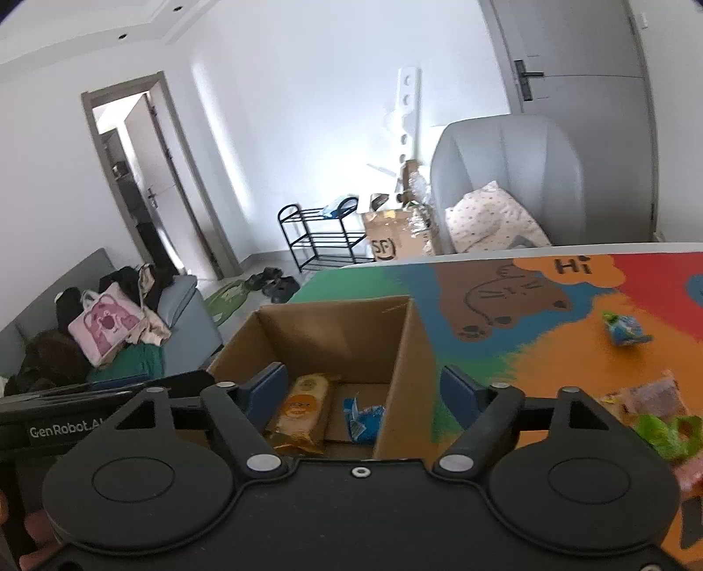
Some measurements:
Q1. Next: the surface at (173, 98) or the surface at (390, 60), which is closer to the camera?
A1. The surface at (390, 60) is closer.

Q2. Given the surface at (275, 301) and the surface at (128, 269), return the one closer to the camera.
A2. That's the surface at (128, 269).

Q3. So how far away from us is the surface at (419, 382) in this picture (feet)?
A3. Its depth is about 0.8 feet.

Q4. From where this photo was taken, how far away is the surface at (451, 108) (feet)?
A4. Close to 5.2 feet.

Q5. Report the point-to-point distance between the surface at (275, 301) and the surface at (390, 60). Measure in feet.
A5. roughly 5.6 feet

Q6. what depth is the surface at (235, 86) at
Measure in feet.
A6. I'd say 6.6 feet.

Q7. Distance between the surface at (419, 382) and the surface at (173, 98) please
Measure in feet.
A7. Looks like 10.0 feet.

